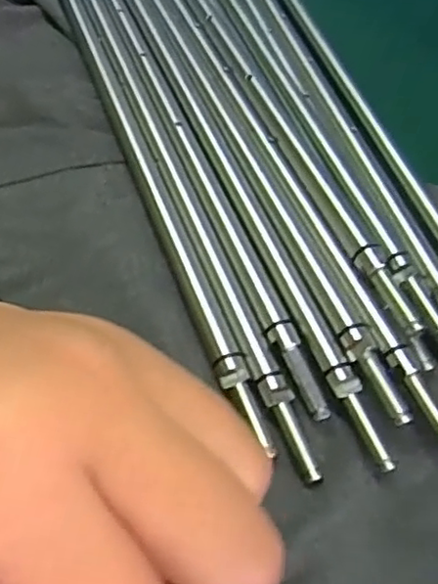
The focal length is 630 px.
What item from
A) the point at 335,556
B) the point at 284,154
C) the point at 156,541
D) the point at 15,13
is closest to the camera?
the point at 156,541

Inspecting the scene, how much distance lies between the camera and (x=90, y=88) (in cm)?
22.6

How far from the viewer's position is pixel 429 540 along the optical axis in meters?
0.150

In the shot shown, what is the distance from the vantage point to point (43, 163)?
0.666 feet

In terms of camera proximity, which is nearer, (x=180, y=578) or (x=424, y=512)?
(x=180, y=578)

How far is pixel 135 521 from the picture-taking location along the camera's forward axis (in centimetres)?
10.2

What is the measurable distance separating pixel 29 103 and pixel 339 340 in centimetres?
13.5

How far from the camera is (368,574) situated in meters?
0.144

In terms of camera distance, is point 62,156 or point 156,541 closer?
point 156,541

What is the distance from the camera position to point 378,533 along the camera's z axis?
0.149 m

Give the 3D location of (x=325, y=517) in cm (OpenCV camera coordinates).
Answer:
(2.4, 5.1, 14.8)

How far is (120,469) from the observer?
0.103m

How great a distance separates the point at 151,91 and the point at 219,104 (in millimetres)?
26

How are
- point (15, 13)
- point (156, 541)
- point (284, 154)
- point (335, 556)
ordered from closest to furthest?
1. point (156, 541)
2. point (335, 556)
3. point (284, 154)
4. point (15, 13)

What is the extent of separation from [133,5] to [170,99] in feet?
0.190

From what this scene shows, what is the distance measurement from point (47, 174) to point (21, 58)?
0.060m

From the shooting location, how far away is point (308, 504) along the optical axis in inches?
5.91

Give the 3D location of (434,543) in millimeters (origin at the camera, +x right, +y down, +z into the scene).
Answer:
(49, 57, 150)

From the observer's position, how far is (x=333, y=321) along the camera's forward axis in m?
0.171

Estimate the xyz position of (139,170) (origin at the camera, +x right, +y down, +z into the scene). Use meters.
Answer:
(-0.026, -0.039, 0.202)

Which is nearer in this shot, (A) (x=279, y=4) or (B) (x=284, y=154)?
(B) (x=284, y=154)

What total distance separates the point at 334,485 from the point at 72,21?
195 mm

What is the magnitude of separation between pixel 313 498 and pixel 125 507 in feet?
0.205
